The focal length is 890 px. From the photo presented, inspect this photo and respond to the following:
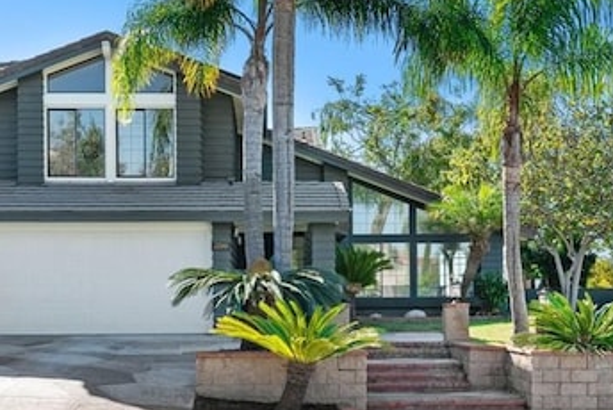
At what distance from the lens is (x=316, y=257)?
18456mm

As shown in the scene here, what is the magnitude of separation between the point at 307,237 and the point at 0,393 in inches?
339

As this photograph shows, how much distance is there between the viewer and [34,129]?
18.4 metres

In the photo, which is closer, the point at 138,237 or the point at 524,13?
the point at 524,13

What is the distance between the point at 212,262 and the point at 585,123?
26.1 feet

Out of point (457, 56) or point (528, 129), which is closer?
point (457, 56)

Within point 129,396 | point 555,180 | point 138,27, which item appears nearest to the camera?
point 129,396

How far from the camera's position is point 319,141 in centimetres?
3491

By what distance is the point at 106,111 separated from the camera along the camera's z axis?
18444 mm

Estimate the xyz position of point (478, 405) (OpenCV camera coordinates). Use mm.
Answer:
(2313, 2691, 12201)

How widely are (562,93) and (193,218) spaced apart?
739cm

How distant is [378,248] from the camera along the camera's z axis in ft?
72.6

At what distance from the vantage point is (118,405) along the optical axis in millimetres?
11298

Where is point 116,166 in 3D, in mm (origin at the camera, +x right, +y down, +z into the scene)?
(-4012, -812, 18614)

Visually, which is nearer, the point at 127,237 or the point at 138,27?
the point at 138,27

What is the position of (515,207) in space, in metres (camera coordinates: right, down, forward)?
(3.19, 0.03, 13.63)

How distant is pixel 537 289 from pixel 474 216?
3.44 meters

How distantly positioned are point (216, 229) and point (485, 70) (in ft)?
22.7

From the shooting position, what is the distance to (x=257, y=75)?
43.8 feet

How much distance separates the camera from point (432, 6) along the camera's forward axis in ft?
43.5

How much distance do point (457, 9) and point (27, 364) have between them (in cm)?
853

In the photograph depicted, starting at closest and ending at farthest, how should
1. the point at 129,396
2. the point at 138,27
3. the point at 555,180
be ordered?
the point at 129,396 < the point at 138,27 < the point at 555,180

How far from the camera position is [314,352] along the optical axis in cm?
1069
